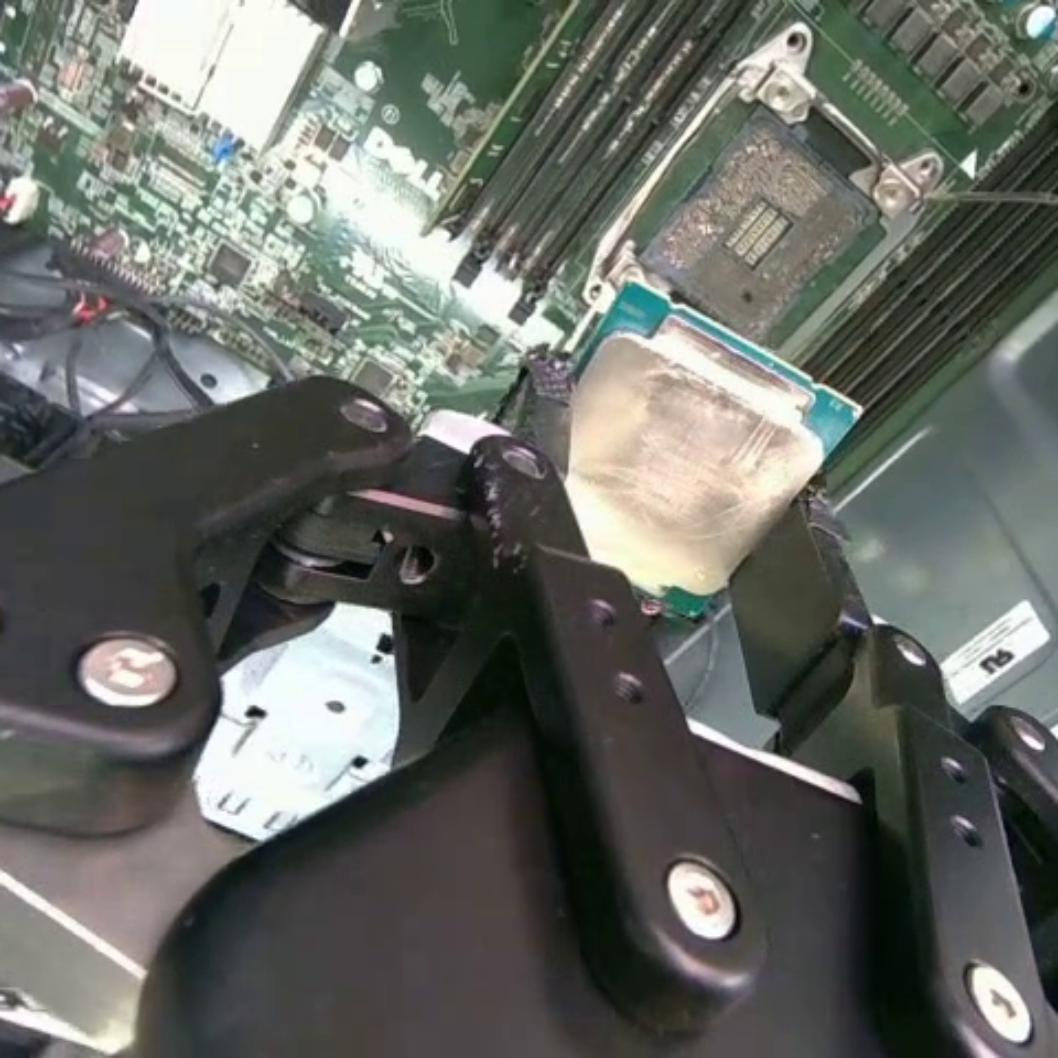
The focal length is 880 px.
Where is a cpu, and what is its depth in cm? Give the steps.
Location: (686, 474)
Edges: (571, 393), (776, 515)
Span in pixels = √((776 - 571)² + (515 - 393)²) = 239 px
Physical span ≈ 4.1 cm
Distance = focal length · physical span / span in pixels = 880 · 4.1 / 239 = 15.1 cm
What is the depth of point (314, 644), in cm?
27.3
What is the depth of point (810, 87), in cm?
24.9
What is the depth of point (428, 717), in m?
0.100
